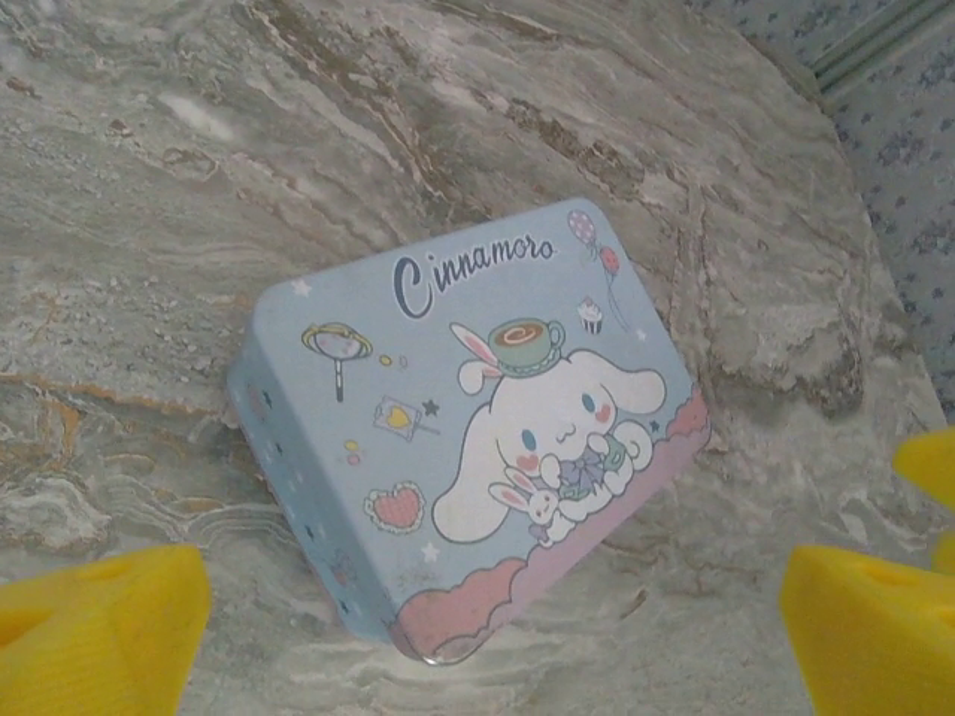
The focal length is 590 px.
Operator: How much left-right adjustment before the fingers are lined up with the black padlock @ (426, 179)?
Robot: Can't see any black padlock.
